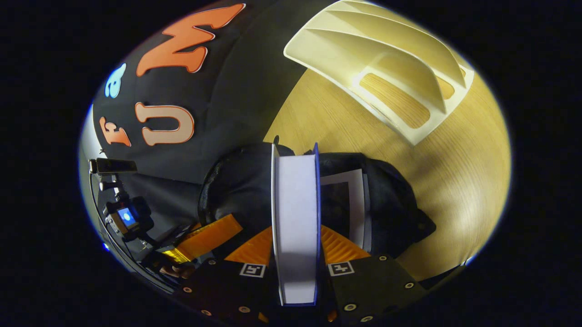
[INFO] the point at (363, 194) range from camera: 19.6 centimeters
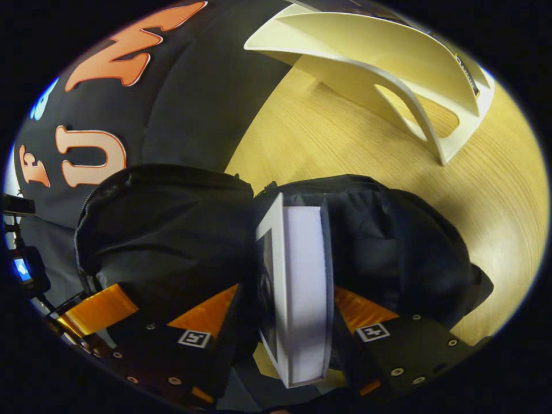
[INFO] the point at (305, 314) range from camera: 7.9 centimeters
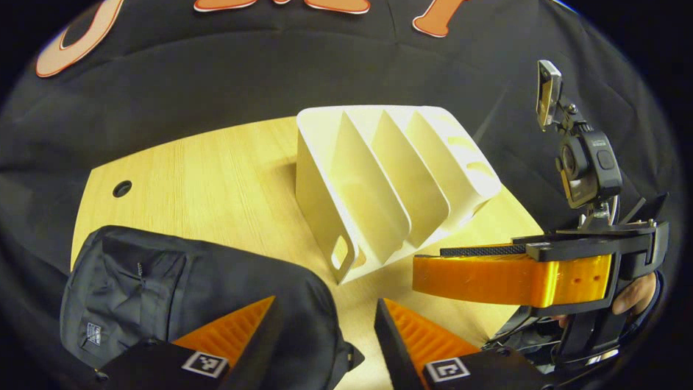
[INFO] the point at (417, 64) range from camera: 60.4 centimeters
